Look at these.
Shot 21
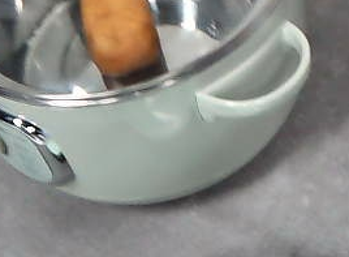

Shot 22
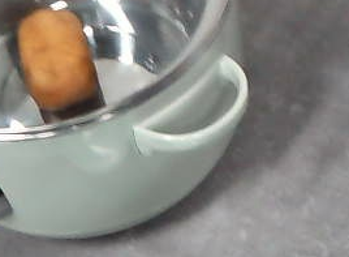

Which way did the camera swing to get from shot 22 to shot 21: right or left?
left
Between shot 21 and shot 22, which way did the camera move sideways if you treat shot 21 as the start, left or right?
right
